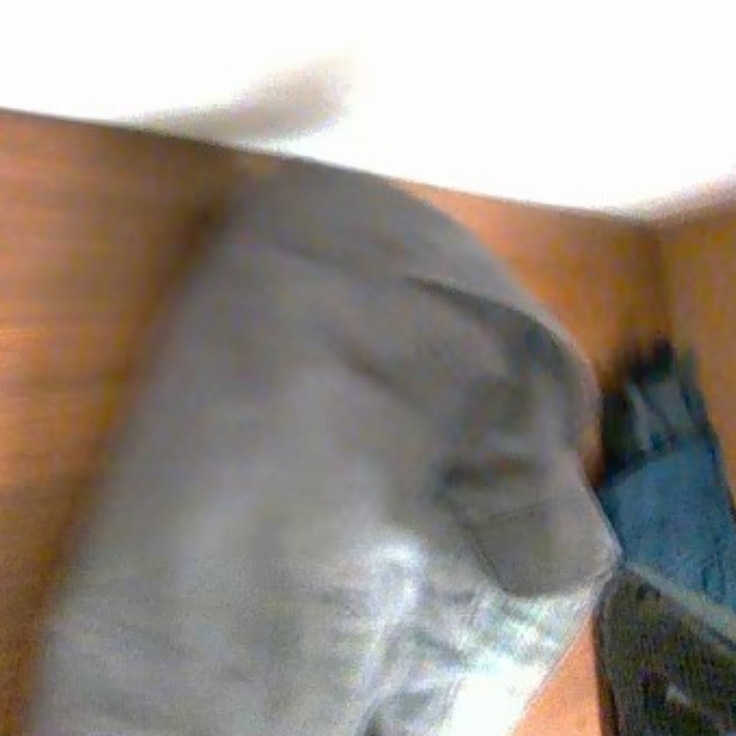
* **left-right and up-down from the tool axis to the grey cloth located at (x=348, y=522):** 3.5 centimeters right, 12.0 centimeters down.
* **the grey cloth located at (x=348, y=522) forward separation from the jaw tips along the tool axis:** 16.5 centimeters.
